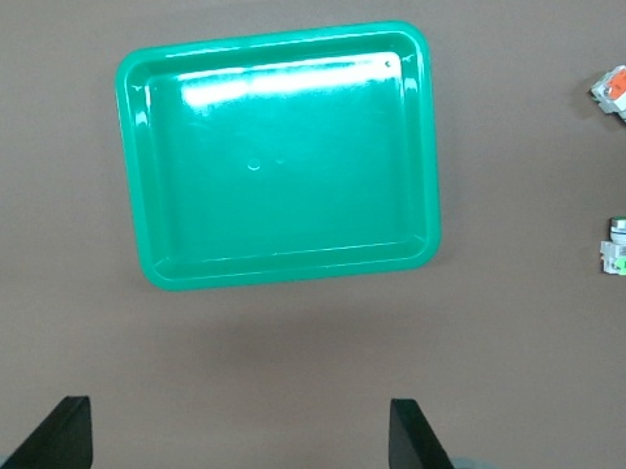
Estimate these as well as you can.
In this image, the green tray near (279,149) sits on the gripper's right.
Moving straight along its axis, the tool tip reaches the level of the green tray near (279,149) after 415mm.
